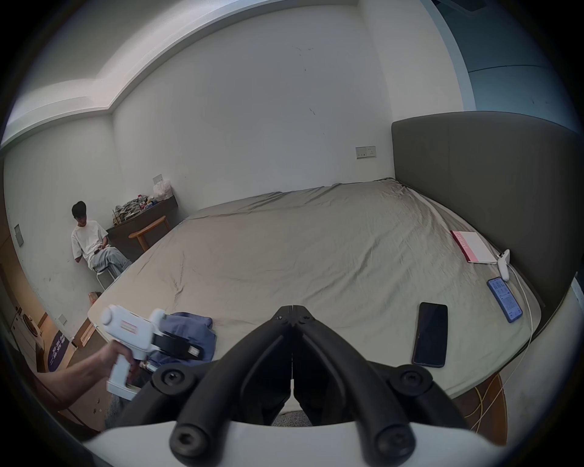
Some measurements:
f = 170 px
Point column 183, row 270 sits 67.5 cm from the camera.
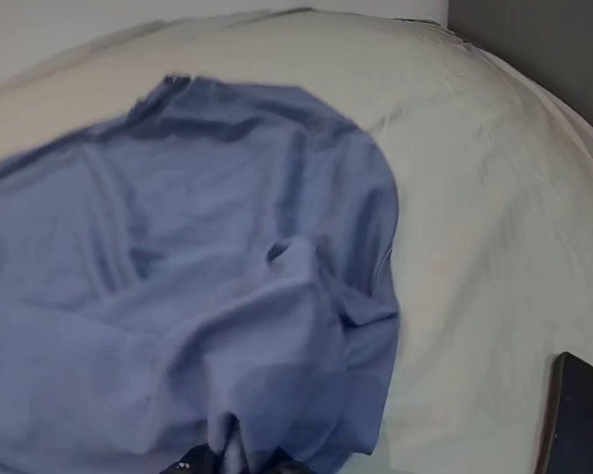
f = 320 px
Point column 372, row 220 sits 21.7 cm from the camera.
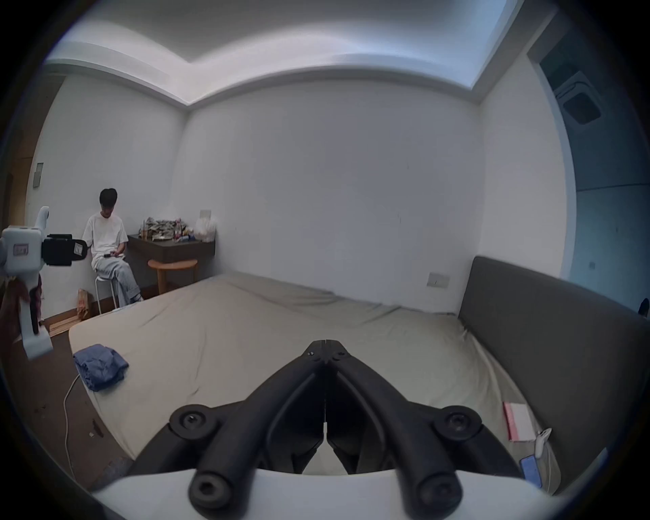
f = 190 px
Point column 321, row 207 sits 141.2 cm from the camera.
